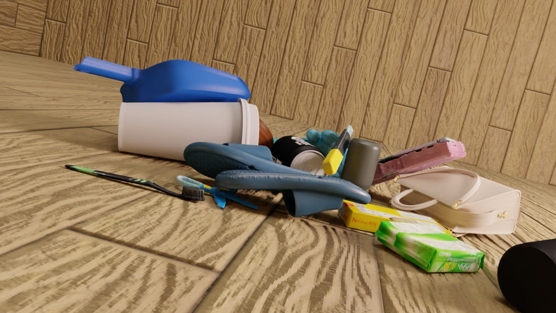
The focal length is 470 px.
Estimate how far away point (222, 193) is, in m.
0.630
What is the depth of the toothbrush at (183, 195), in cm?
59.4
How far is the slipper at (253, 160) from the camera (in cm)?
71.5
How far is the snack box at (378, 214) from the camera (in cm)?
68.8
